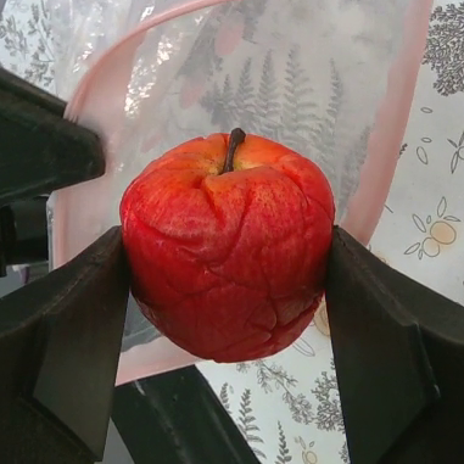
Query: Am I, at my fingertips, closer than 0.014 m to the red fruit? Write 1 for yes and 0 for no.
Result: 0
